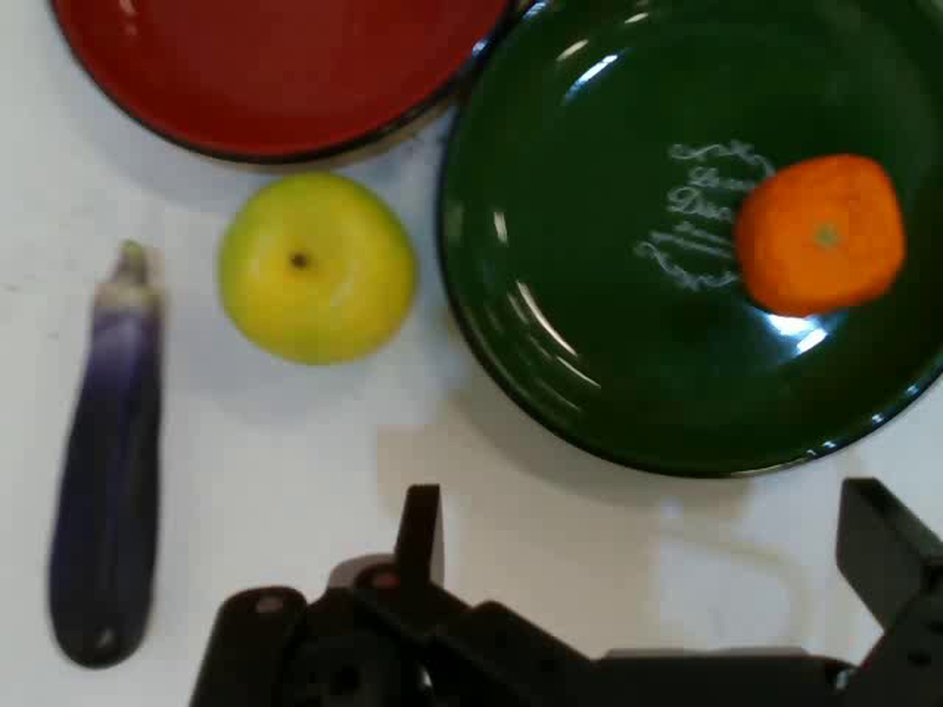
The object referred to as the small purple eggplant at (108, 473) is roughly 8.2in long.
